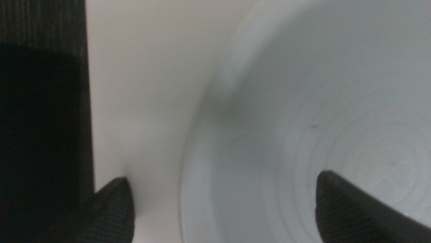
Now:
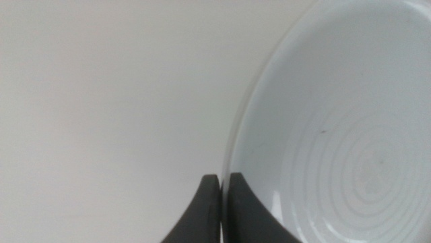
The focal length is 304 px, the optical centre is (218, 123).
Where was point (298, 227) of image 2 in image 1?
out of view
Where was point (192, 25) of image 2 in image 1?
out of view
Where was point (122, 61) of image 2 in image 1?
out of view
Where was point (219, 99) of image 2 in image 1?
out of view
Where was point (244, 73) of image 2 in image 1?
out of view
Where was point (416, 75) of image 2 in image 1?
out of view
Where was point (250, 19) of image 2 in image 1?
out of view
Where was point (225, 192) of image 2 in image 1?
on the gripper
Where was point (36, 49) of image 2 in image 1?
out of view
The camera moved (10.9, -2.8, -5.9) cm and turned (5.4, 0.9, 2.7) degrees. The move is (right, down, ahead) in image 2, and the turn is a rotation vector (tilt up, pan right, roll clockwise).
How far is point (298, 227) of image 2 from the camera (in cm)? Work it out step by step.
In image 1: out of view, so can't triangulate
Depth ~ 13.1 cm
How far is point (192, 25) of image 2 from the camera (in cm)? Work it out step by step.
In image 1: out of view, so can't triangulate
Depth ~ 20.5 cm
